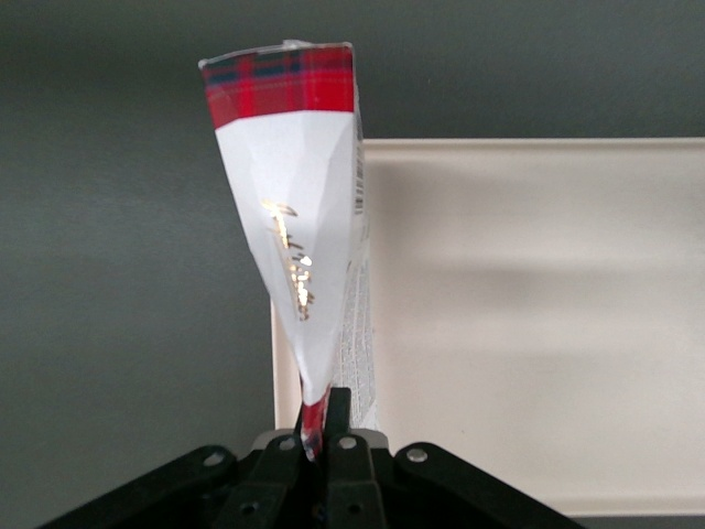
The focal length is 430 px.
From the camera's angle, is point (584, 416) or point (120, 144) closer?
point (120, 144)

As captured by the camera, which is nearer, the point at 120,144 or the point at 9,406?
the point at 120,144

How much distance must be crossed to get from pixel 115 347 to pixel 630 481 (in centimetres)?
38.5

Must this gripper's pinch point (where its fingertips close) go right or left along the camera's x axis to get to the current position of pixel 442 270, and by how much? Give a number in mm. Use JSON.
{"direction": "right", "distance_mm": 71}

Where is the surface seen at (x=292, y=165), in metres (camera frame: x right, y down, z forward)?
(-0.017, -0.028, 0.116)

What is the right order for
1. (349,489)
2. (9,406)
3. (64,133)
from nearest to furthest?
(349,489), (64,133), (9,406)

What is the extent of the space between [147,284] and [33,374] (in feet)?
0.35

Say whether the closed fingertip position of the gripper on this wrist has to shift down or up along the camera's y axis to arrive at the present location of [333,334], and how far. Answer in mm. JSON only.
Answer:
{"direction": "up", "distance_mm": 34}

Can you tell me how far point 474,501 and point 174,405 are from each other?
26.8 cm

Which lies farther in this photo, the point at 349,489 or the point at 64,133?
the point at 64,133

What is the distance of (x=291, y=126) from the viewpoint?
11.5cm

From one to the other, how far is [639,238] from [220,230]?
286 mm

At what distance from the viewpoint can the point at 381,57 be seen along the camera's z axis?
277 mm

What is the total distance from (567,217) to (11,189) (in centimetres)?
37.6

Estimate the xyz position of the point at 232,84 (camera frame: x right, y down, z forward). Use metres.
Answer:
(-0.033, -0.050, 0.115)

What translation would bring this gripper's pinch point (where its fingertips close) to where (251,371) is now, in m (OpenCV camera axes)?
(-0.062, 0.020, 0.138)

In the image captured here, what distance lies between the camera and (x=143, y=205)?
0.944ft

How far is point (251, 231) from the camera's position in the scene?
0.391 feet

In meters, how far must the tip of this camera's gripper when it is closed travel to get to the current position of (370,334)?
0.13

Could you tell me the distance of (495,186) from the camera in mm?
286

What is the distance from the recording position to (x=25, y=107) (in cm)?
28.0

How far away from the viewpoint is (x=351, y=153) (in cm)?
11.7

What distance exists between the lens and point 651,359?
0.30 m

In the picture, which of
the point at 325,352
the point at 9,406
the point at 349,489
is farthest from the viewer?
the point at 9,406

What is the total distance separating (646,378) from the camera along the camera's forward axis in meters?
0.30

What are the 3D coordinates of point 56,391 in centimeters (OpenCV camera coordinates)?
(-21.4, 8.7, 30.3)

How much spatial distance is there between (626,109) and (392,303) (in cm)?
20.1
